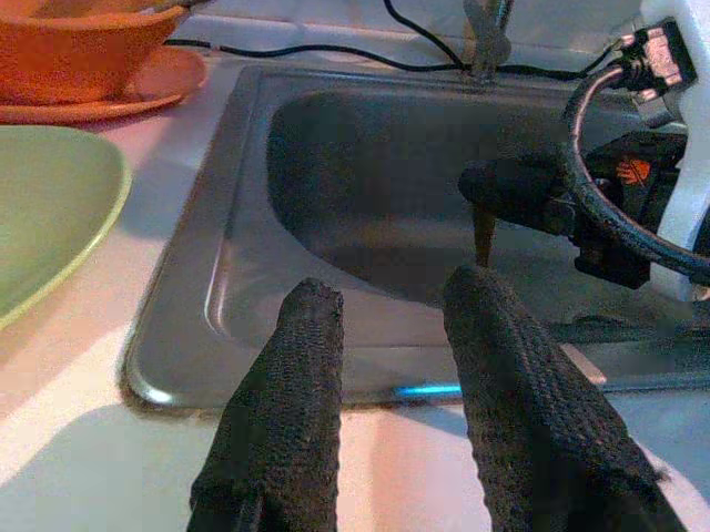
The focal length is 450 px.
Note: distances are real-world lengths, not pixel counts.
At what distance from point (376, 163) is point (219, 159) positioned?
0.768 feet

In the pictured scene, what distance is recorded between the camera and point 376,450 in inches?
4.37

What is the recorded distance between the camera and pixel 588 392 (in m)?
0.064

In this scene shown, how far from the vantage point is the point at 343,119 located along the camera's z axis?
0.422 meters

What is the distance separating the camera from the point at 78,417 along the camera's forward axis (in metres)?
0.112

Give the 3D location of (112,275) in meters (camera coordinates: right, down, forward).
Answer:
(-0.088, 0.002, 0.157)

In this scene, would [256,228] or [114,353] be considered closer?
[114,353]

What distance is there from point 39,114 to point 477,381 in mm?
294

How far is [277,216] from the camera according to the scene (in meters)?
0.202

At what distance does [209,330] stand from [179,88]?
25.6 centimetres

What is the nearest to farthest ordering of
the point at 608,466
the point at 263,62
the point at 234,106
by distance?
the point at 608,466 < the point at 234,106 < the point at 263,62

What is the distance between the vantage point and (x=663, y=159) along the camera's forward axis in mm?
161

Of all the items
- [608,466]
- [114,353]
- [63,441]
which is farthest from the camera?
[114,353]

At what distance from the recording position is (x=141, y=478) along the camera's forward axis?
10.1 cm

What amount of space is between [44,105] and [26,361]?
0.221m

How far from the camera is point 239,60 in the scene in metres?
0.441

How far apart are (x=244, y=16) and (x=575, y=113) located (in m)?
0.421

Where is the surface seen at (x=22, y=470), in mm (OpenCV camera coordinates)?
(-77, 46, 100)

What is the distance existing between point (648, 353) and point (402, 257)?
34.1 centimetres

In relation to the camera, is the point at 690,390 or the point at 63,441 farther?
the point at 690,390

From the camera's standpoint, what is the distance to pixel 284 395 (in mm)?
65

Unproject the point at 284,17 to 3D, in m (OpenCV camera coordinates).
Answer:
(-0.081, -0.266, 0.464)
